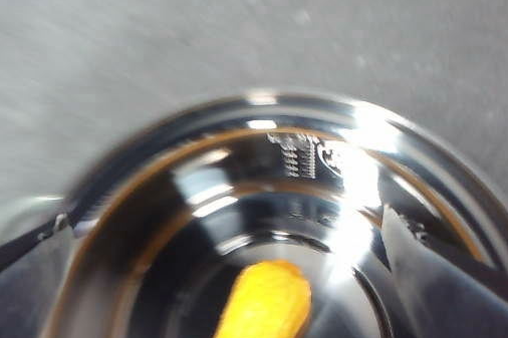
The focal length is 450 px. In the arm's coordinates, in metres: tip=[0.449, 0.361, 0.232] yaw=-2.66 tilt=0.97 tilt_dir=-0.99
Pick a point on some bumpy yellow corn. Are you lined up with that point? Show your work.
Bumpy yellow corn: at (265, 315)
Spot straight below the gripper: (260, 321)
Error right in the image ≈ 0.003 m
Error up in the image ≈ 0.003 m
Image right, in the arm's axes = (cos(yaw), sin(yaw)) = (cos(-2.66), sin(-2.66)) = (-0.886, -0.463)
Image up, in the arm's axes = (-sin(yaw), cos(yaw)) = (0.463, -0.886)
Move = error right × image right + error up × image up = 0.003 × (-0.886, -0.463) + 0.003 × (0.463, -0.886) = (-0.001, -0.004) m
Goal = tip + move = (0.449, 0.361) + (-0.001, -0.004) = (0.448, 0.357) m
Distance to move = √((-0.001)² + (-0.004)²) = 0.004 m
Lined up (within 0.02 m)? 0.004 < 0.02, so yes
